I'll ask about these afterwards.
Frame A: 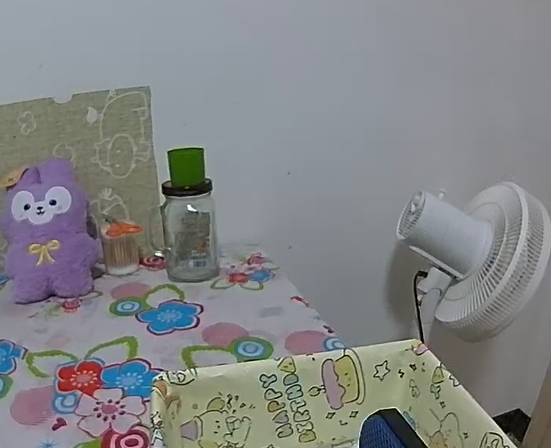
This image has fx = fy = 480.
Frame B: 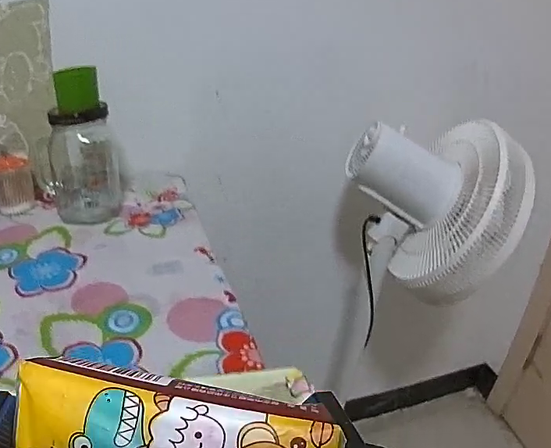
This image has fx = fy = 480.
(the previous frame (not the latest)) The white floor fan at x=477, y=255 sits 0.780 m from the camera.
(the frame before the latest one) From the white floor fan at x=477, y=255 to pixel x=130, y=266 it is 0.580 m.
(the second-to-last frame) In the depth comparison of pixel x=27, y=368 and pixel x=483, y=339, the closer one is pixel x=27, y=368.
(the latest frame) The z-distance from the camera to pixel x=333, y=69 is 0.735 m.
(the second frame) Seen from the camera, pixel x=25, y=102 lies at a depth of 0.595 m.
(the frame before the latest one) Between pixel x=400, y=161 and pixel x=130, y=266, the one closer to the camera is pixel x=130, y=266.
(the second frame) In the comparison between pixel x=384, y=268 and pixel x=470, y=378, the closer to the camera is pixel x=384, y=268.
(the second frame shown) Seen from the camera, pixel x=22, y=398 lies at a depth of 0.091 m.
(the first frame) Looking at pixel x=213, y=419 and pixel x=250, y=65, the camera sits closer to pixel x=213, y=419.
